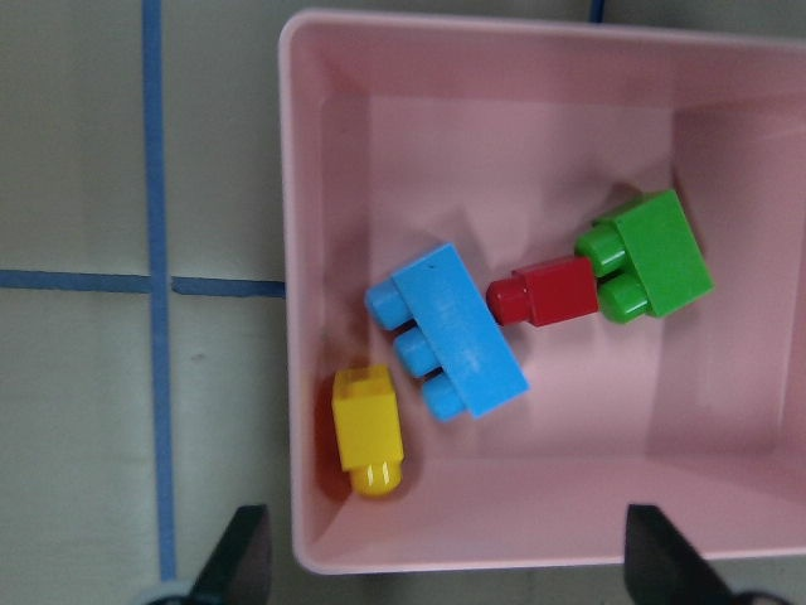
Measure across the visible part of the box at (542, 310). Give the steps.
Actual size ≈ 23.8 cm
Opposite edges: (542, 25), (542, 565)
Size in the image = 565 - 25 = 540 px
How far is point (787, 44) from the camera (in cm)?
24.7
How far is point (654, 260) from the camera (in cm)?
32.2
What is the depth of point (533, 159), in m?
0.341
